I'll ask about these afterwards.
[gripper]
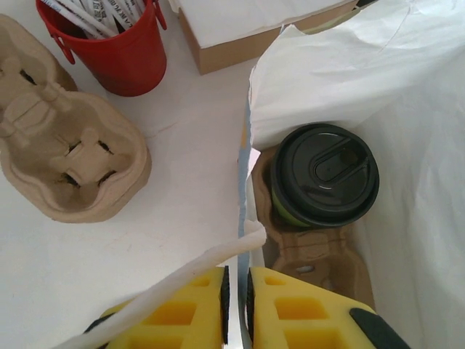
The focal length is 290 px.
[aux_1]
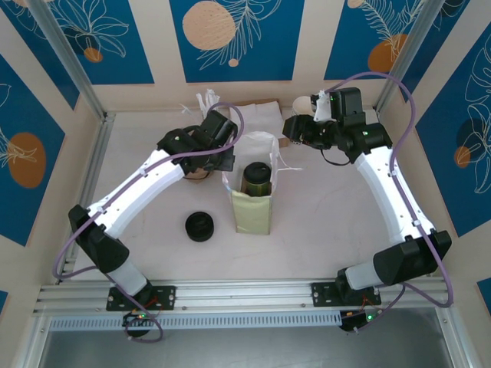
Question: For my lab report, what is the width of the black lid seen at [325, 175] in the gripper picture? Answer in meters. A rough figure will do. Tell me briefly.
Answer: 0.08 m, roughly.

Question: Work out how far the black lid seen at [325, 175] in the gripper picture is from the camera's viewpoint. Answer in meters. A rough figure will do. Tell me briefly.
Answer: 0.23 m, roughly.

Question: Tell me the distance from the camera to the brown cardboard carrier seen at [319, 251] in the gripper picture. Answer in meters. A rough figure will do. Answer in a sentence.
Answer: The depth is 0.29 m.

